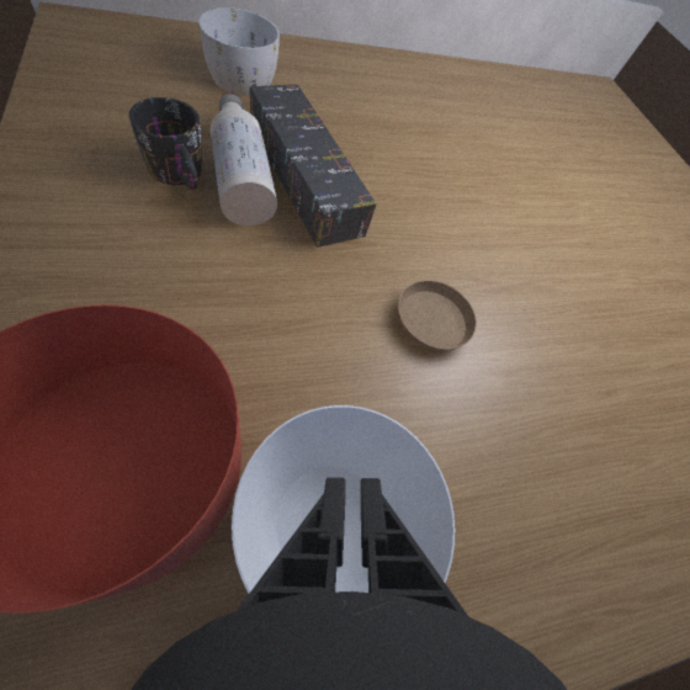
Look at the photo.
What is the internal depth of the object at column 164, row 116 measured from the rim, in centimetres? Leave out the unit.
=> 6.0
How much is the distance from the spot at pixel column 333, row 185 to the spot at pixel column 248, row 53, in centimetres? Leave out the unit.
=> 24.8
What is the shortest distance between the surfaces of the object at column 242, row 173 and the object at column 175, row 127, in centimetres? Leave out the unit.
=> 1.2
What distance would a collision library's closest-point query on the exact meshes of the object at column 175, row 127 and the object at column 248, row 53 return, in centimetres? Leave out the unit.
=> 13.6
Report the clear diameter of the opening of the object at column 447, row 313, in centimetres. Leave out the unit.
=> 8.6
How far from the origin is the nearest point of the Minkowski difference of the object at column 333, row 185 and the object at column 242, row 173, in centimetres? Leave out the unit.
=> 0.7
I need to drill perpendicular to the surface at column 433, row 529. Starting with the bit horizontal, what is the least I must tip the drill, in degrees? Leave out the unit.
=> 19
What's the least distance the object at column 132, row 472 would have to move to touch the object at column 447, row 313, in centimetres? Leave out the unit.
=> 18.9
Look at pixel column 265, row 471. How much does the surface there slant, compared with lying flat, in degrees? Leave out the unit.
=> 67
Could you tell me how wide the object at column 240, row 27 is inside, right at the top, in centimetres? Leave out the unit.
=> 10.1
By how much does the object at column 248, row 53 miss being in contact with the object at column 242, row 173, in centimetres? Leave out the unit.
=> 6.6
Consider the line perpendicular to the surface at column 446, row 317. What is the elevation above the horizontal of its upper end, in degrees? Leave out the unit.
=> 90
